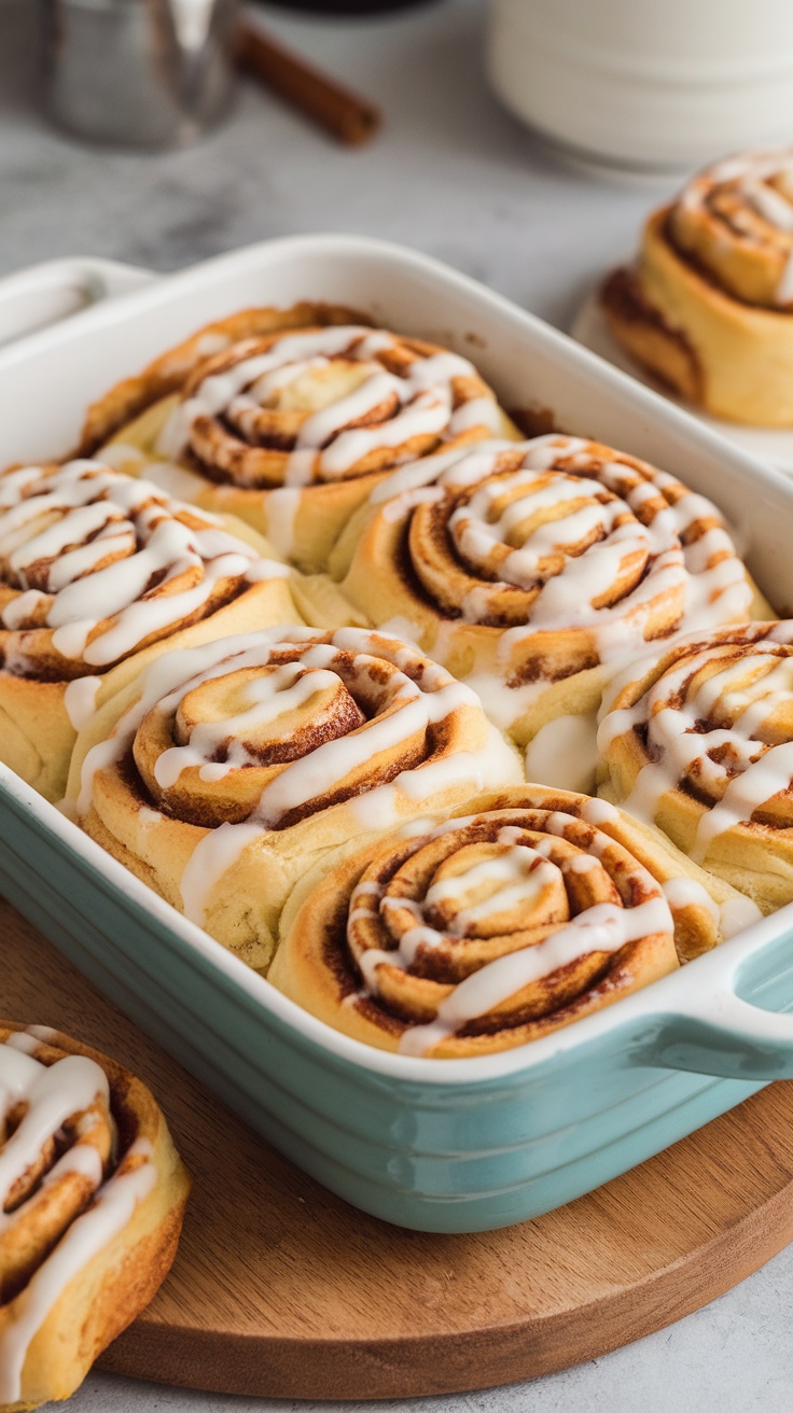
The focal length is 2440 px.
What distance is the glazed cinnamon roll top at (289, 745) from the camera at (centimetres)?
47.8
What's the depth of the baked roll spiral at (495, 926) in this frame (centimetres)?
44.3
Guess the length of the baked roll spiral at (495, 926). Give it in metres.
0.088
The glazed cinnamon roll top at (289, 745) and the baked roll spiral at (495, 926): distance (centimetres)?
6.1
